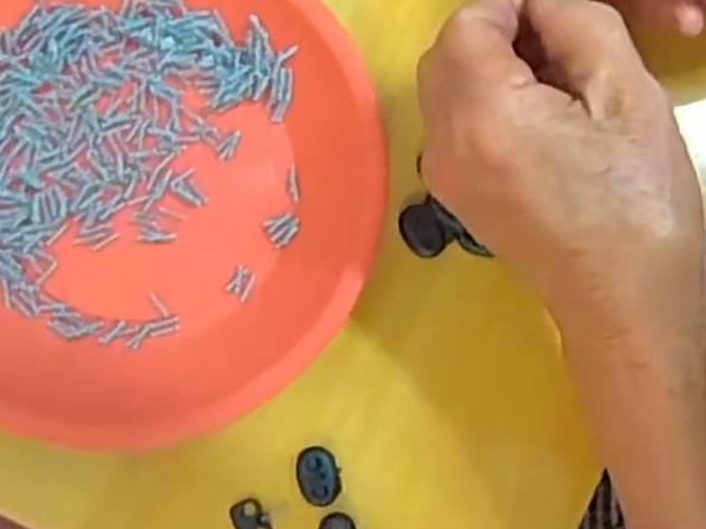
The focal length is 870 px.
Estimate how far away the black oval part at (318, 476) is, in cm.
32.8
